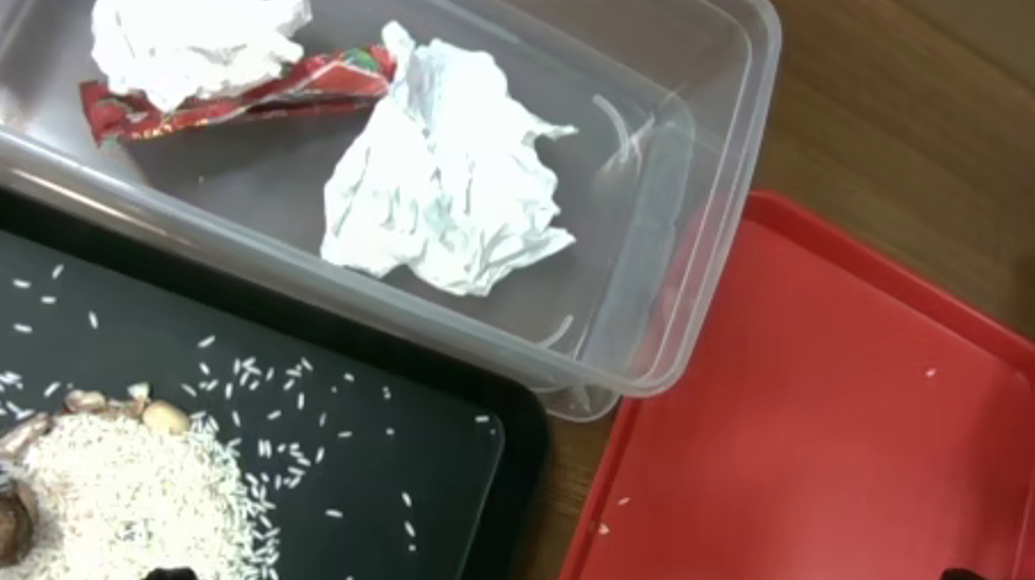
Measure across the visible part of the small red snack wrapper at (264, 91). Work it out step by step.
Actual size ≈ 12.4 cm
Edge pixels: (85, 114), (391, 76)
Apparent size = √((391 − 85)² + (114 − 76)²) = 308 px
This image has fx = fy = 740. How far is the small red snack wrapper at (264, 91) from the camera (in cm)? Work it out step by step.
Depth = focal length × actual size / apparent size = 740 × 12.4 / 308 = 29.8 cm
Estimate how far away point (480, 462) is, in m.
0.351
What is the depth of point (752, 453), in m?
0.400
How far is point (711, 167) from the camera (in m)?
0.317
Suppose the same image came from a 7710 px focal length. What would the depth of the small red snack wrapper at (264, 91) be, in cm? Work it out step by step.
Depth = focal length × actual size / apparent size = 7710 × 12.4 / 308 = 310.4 cm
